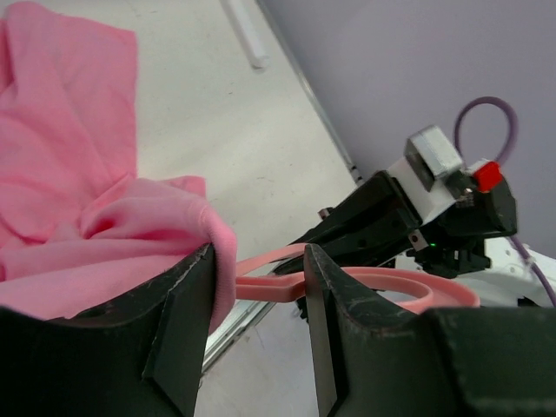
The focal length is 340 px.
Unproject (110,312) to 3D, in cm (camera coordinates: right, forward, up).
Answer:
(-3.5, 7.4, -2.2)

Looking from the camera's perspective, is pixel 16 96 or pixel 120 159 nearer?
pixel 16 96

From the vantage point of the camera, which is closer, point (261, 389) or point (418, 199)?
point (418, 199)

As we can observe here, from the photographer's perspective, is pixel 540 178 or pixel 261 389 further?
pixel 540 178

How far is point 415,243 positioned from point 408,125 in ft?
1.638

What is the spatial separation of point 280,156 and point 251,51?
20.6 cm

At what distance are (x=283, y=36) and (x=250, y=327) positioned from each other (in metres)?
0.622

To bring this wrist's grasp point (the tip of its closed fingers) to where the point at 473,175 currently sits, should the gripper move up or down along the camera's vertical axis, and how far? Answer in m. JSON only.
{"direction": "up", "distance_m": 0.045}

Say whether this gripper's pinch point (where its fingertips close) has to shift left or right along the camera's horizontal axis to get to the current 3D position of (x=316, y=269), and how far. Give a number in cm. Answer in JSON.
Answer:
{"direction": "right", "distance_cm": 2.0}

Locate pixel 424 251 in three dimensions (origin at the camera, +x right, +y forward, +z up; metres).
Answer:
(0.177, 0.393, -0.046)

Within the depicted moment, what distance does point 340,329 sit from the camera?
0.071 metres

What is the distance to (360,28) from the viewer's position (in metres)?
0.672

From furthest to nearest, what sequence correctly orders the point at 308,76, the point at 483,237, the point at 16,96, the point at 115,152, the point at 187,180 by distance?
the point at 308,76 → the point at 187,180 → the point at 115,152 → the point at 16,96 → the point at 483,237

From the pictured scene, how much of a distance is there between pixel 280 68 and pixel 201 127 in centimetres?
25.2

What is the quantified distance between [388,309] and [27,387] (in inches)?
2.62

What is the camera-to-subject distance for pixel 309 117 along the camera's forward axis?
73.1cm

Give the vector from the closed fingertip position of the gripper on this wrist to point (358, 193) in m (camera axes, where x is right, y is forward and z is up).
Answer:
(0.083, 0.154, 0.033)

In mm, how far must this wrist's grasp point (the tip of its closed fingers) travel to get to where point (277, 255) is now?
142

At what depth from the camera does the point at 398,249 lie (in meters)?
0.309

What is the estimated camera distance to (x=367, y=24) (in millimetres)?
661

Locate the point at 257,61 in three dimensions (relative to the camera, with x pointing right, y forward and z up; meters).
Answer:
(-0.027, 0.651, 0.288)

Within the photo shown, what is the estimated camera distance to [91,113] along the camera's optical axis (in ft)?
1.500

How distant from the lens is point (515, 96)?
58.2cm

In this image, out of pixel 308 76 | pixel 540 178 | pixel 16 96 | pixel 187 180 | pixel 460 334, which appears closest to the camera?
pixel 460 334

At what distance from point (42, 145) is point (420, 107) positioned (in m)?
0.652

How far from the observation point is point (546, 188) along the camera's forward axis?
0.627m

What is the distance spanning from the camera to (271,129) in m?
0.657
